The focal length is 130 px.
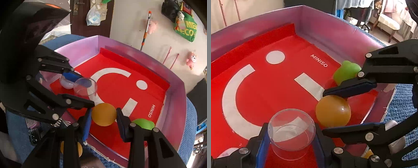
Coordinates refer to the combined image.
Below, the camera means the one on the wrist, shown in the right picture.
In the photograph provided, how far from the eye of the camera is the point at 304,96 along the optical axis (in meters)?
0.167

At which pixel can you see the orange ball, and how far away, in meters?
(332, 110), 0.119 meters

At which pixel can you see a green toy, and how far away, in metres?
(346, 71), 0.155 metres

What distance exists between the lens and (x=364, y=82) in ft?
0.386

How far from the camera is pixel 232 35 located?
15.2 cm

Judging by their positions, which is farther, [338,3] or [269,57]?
[338,3]

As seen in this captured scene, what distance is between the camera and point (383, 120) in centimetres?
16.7

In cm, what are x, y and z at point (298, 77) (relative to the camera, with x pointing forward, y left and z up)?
(18.6, 2.3, 1.0)

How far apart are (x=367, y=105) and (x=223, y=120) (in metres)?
0.199

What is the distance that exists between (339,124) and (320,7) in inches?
47.95

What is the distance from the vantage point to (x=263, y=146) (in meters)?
0.077

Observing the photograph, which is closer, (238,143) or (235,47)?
(238,143)

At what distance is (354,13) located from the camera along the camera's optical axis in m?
1.802

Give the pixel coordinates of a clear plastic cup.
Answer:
(291, 132)

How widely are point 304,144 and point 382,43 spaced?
15.09 inches

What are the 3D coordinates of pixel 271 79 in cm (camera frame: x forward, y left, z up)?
(17.5, 6.1, 0.7)

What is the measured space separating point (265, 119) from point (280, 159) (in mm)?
51

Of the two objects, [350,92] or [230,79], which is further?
[230,79]

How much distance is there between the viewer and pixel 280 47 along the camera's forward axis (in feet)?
0.716

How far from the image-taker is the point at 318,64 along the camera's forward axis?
0.208m
